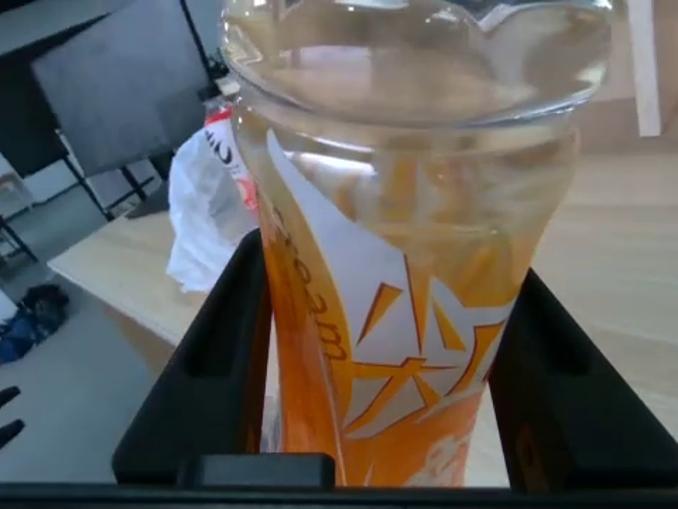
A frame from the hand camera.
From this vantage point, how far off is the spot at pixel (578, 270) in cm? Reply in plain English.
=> Estimated at 35.7 centimeters.
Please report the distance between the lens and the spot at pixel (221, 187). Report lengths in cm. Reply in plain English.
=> 73.7 centimeters, roughly.
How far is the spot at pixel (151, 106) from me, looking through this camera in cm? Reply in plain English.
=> Estimated at 101.4 centimeters.
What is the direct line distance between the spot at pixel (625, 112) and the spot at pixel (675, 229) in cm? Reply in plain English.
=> Close to 23.3 centimeters.
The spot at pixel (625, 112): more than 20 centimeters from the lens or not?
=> yes
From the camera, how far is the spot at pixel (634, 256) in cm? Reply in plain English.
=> Roughly 34.3 centimeters.
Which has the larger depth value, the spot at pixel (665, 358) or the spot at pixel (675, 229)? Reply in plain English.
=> I'd go with the spot at pixel (675, 229).
